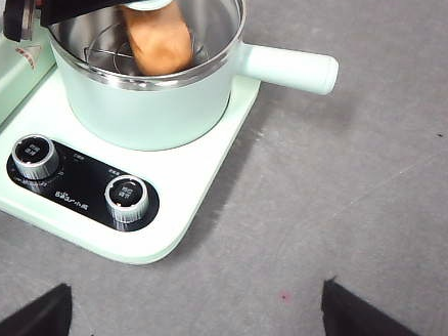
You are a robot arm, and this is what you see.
end effector tip to the mint-green steamer pot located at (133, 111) distance ... 25.3cm
